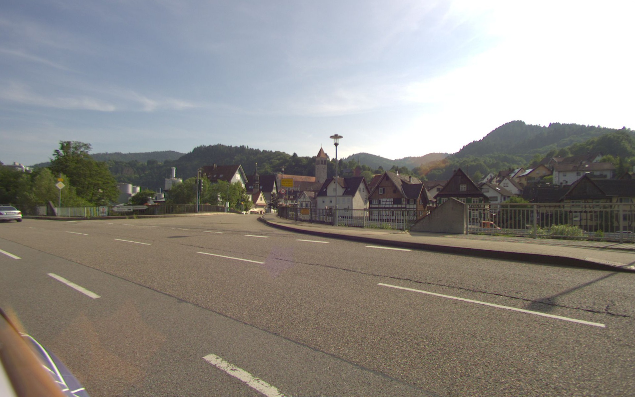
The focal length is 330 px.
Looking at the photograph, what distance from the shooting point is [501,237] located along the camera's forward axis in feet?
39.1

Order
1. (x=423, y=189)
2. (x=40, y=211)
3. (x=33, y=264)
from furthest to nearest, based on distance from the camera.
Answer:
(x=423, y=189), (x=40, y=211), (x=33, y=264)

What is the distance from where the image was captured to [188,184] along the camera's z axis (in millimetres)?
77949

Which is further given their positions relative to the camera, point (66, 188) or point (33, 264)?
point (66, 188)

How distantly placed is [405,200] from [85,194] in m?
75.2

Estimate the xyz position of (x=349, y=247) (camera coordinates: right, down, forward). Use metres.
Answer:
(1.18, 1.56, 10.56)

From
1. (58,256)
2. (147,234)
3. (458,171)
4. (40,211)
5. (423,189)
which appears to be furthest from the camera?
(423,189)

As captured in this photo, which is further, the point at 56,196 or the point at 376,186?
the point at 376,186

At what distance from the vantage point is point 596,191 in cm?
5765

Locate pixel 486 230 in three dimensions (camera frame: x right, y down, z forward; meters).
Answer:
(6.57, 1.23, 12.46)

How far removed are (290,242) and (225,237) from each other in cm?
370

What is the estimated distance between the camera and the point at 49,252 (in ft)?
32.8

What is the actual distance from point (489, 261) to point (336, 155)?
469 inches

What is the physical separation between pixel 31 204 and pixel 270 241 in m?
36.5

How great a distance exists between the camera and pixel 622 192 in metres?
55.9

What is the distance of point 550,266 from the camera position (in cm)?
721

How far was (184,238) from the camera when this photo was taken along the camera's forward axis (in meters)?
13.4

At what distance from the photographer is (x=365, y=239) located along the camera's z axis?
37.9ft

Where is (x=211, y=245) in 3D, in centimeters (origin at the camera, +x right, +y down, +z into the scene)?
(-343, 158, 1116)

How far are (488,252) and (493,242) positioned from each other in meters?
2.01

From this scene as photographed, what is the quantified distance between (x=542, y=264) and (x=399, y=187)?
70420mm

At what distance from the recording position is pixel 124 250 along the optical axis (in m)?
10.2

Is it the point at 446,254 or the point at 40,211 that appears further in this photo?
the point at 40,211
